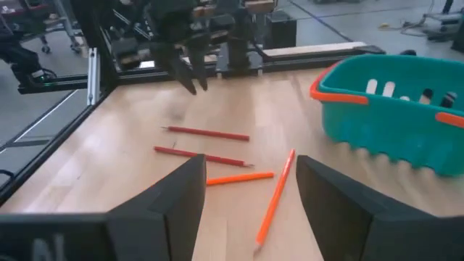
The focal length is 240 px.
1. To fix the centring error on the teal basket at [403, 115], should the camera be rotated right or left?
A. right
B. left
A.
2. Which vertical line of a 3x3 composition grid lies closer to the teal basket at [403, 115]: right or left?
A. left
B. right
B.
